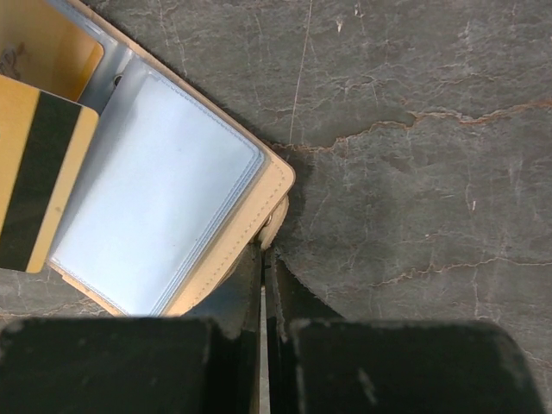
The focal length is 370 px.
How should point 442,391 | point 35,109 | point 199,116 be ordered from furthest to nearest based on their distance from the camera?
1. point 199,116
2. point 35,109
3. point 442,391

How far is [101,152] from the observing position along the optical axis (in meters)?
0.147

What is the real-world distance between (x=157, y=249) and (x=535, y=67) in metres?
0.153

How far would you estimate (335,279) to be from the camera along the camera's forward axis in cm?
15.2

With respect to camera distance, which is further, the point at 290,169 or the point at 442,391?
the point at 290,169

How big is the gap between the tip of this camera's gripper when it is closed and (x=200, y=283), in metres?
0.029

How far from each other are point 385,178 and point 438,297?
5.2 centimetres

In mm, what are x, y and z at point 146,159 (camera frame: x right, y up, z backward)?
(-51, 18, -144)

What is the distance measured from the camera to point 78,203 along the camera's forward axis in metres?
0.153

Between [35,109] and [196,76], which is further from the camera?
[196,76]

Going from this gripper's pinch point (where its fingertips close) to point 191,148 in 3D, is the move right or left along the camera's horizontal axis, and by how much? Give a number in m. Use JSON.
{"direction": "left", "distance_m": 0.027}

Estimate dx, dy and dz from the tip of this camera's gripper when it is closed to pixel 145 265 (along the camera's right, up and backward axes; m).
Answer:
(-0.049, -0.007, -0.003)

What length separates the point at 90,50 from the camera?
0.459ft

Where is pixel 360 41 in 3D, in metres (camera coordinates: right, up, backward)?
(0.030, 0.059, -0.135)

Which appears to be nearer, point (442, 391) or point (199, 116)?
point (442, 391)

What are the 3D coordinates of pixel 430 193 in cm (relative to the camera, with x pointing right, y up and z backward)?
(5.8, 0.5, -14.1)

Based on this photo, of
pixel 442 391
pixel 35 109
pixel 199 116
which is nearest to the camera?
pixel 442 391

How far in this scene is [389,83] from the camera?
0.445 feet

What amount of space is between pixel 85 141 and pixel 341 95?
0.094 m

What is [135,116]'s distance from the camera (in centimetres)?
14.3

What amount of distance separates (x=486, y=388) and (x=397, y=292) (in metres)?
0.125

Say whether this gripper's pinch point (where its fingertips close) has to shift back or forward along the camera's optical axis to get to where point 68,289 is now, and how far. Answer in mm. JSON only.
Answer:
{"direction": "forward", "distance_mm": 21}

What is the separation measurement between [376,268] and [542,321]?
0.216 feet

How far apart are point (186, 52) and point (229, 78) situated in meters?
0.020

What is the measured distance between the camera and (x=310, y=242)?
0.495 ft

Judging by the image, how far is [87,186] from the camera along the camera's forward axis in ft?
0.494

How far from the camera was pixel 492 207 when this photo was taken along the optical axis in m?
0.139
